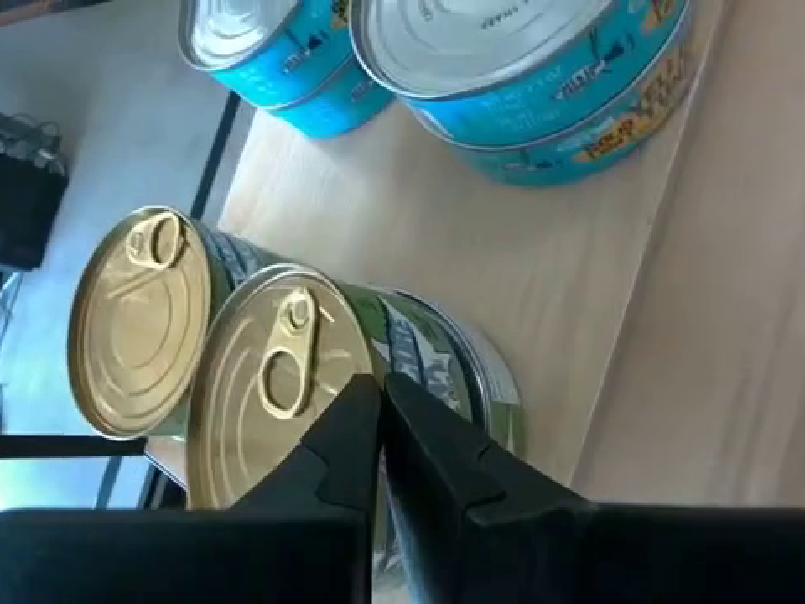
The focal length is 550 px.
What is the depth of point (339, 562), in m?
0.036
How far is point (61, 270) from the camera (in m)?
2.378
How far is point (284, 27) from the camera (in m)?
0.184
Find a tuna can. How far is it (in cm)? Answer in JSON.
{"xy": [503, 69], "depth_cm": 12.9}
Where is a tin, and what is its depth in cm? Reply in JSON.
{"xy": [347, 101], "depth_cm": 22.1}
